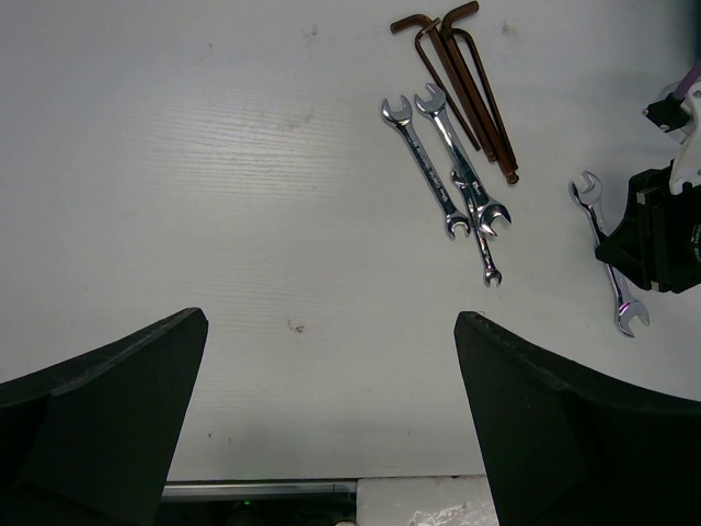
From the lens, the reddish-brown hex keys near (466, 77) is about forty centimetres away.
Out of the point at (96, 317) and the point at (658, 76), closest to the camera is the point at (96, 317).
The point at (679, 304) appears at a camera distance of forty-three centimetres.
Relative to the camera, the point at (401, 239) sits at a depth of forty centimetres.
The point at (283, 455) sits thirty-eight centimetres from the camera.
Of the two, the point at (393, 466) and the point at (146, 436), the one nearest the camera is the point at (146, 436).
